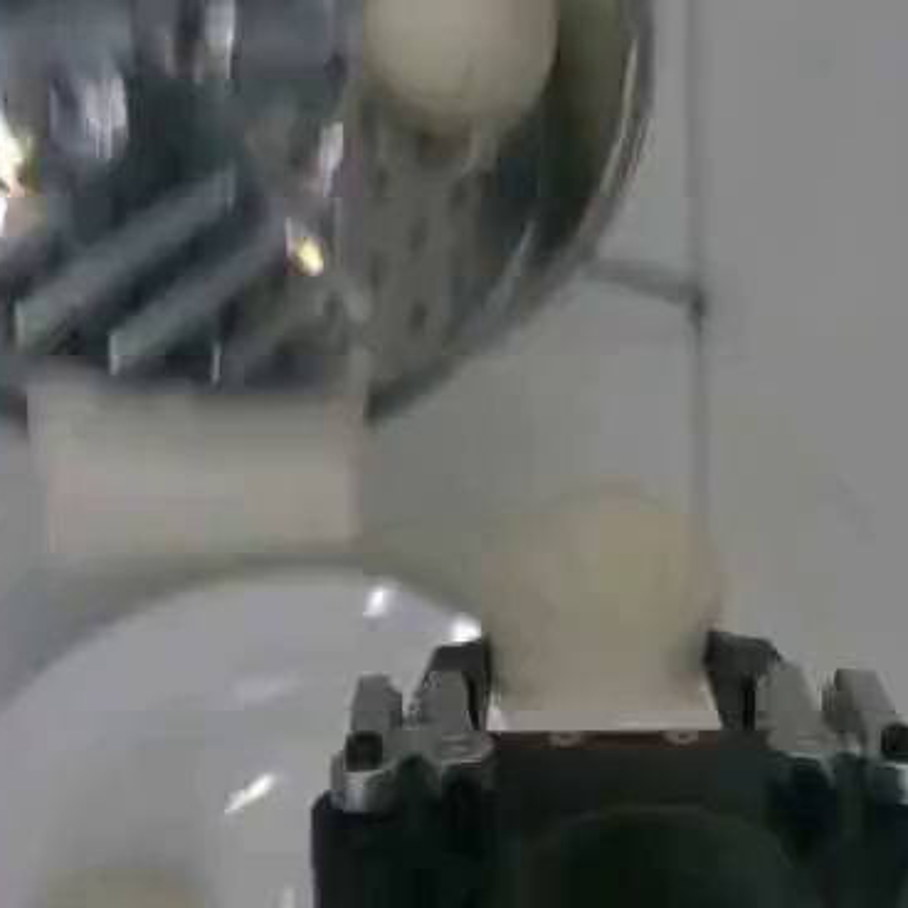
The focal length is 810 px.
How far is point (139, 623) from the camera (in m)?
0.351
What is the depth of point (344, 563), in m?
0.419
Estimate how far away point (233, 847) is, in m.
0.373
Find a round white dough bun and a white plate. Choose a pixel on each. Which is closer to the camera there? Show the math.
Round white dough bun: pixel (457, 55), depth ≈ 29.6 cm
White plate: pixel (146, 771), depth ≈ 36.0 cm
Depths: 29.6 < 36.0
Closer: round white dough bun
